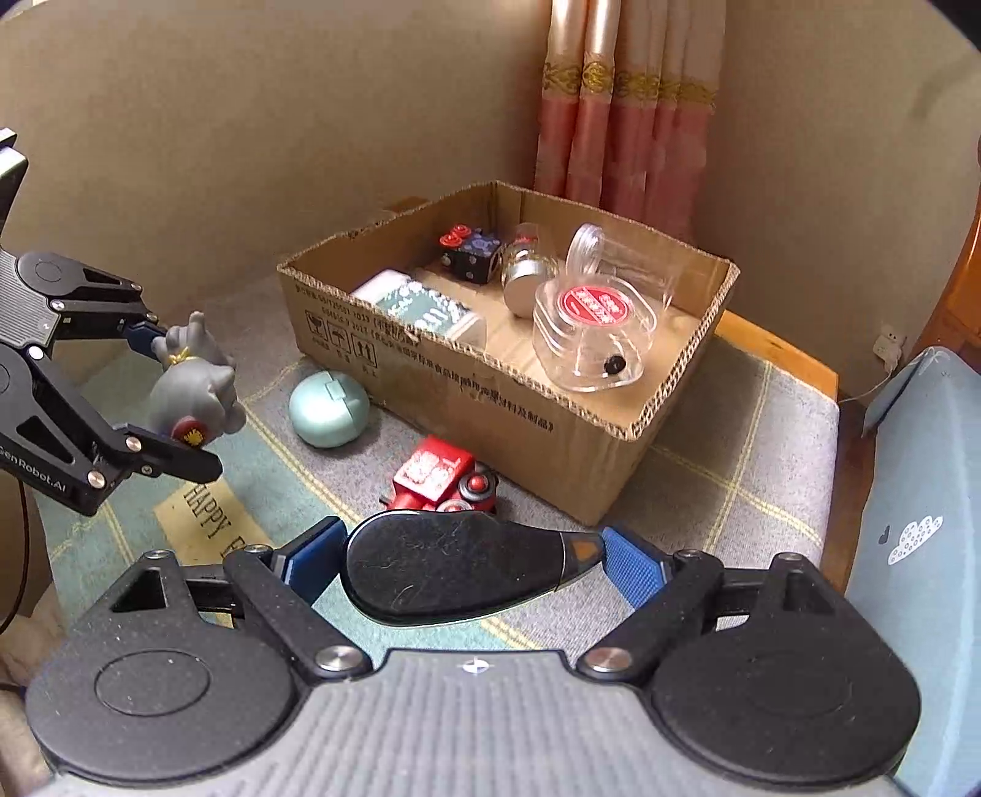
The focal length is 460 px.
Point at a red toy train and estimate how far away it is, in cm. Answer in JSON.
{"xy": [441, 477], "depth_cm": 23.0}
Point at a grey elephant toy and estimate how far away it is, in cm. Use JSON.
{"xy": [195, 408], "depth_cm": 17.3}
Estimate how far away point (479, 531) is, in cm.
13.1
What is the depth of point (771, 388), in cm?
32.4
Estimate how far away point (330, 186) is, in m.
0.47
